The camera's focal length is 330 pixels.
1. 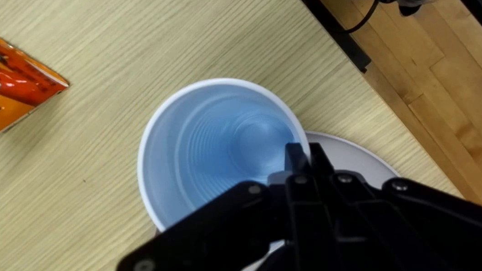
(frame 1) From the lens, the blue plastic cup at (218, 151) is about 25.8 centimeters away.
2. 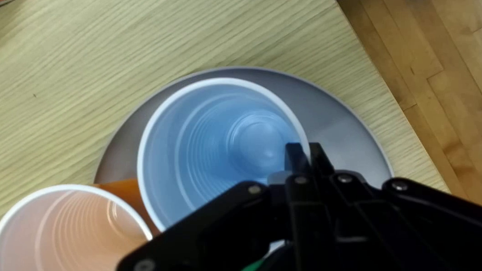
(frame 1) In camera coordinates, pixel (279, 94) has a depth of 31.6 centimeters.
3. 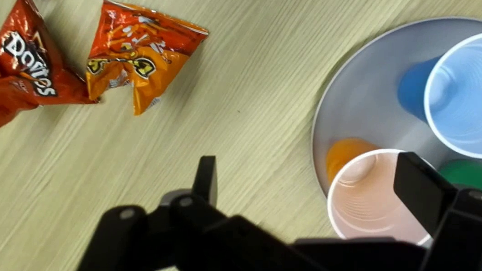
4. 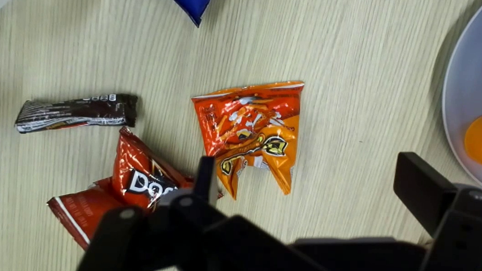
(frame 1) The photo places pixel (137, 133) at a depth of 32.7 centimeters.
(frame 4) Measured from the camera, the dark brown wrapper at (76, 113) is 34.4 centimeters away.
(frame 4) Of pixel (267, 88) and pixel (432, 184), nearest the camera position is pixel (432, 184).
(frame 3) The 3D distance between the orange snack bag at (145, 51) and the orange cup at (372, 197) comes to 29.3 centimeters.
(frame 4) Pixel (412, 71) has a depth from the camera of 36.4 centimeters.
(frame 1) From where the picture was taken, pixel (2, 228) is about 34.2 centimeters away.
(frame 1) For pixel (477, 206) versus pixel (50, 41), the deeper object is pixel (50, 41).
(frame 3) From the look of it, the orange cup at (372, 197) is 37.1 centimeters from the camera.
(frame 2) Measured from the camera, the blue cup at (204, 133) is 23.9 centimeters away.
